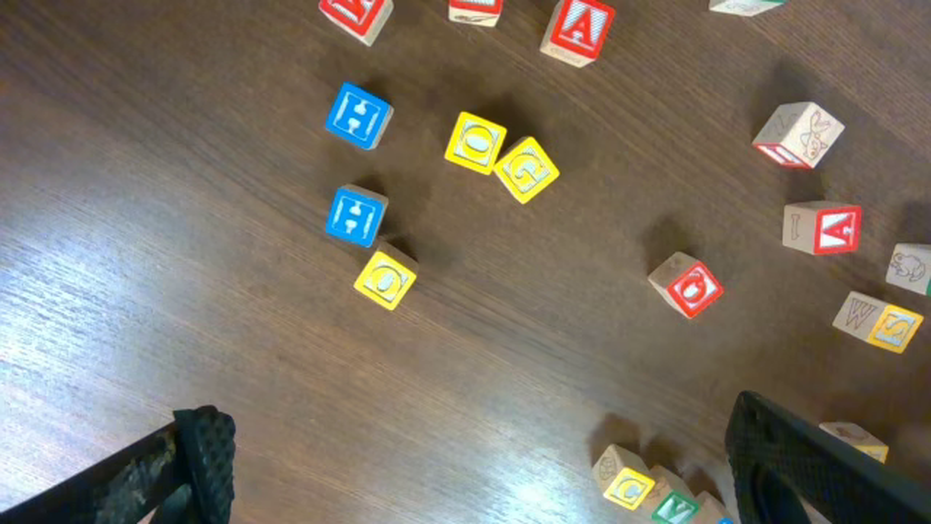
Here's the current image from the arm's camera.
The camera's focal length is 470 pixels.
1. If I drag the small yellow block at <476, 140> straight away from the wooden block at <800, 133>, which way does it move in the image, right or left?
1: left
2: right
1: left
2. If the gripper were directly over the wooden block at <800, 133> but should be over the small yellow block at <476, 140>, which way should it shift to correct the error, left or right?
1: left
2: right
1: left
